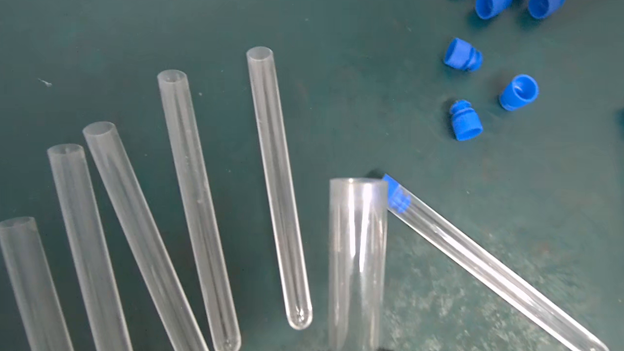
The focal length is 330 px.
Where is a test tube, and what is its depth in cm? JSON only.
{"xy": [261, 64], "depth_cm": 19.8}
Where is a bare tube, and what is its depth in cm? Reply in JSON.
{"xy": [20, 242], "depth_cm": 17.3}
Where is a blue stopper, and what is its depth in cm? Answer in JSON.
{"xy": [522, 91], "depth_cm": 19.8}
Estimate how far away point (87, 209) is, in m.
0.178
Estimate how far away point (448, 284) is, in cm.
19.0
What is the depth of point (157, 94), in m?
0.190
